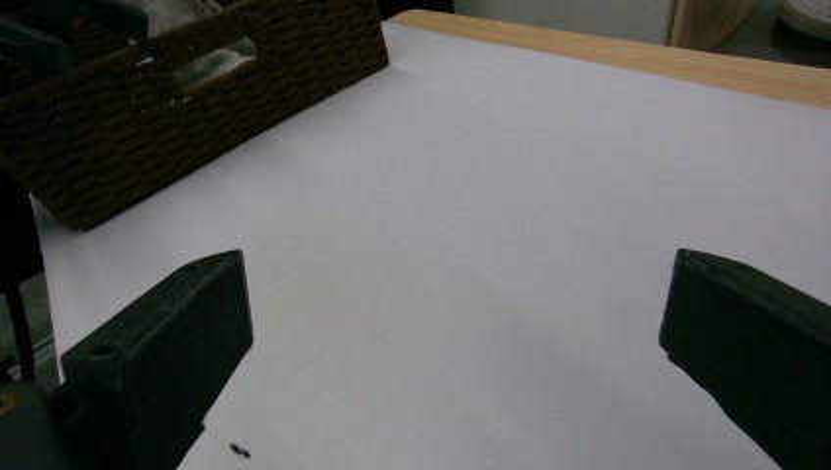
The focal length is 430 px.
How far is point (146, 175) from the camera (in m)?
0.404
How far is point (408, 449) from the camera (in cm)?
19.9
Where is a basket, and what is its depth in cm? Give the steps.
Position in the image: (196, 89)
Endpoints: (167, 32), (217, 155)
Size in the image = √((217 - 167)² + (155 - 32)²) = 133 px
True size ≈ 11.7 cm
Distance = focal length × true size / size in the image = 430 × 11.7 / 133 = 37.8 cm
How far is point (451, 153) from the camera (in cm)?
36.0
